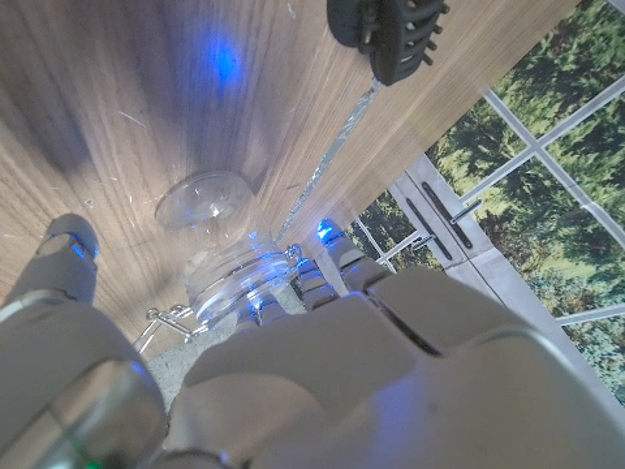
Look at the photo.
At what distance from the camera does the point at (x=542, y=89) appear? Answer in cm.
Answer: approximately 38.3 cm
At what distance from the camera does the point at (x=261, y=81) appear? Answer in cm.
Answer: approximately 16.0 cm
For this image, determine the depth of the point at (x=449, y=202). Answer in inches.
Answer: approximately 20.1 in
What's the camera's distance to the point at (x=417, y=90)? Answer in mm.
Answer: approximately 294 mm
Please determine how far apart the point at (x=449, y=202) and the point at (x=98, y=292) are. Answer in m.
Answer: approximately 0.506 m
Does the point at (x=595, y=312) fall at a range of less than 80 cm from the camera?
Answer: yes
